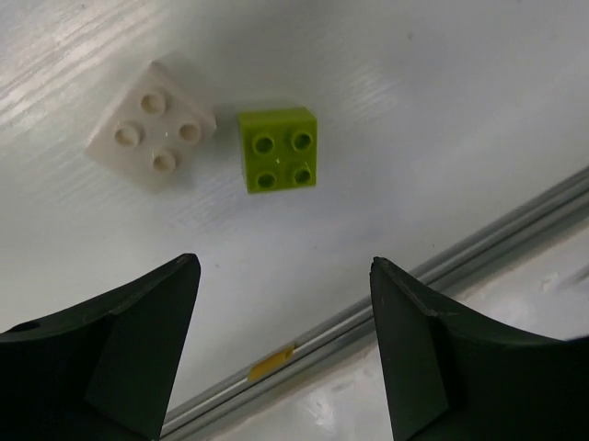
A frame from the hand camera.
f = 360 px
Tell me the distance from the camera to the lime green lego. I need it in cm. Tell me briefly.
The camera is 14.8 centimetres from the lime green lego.
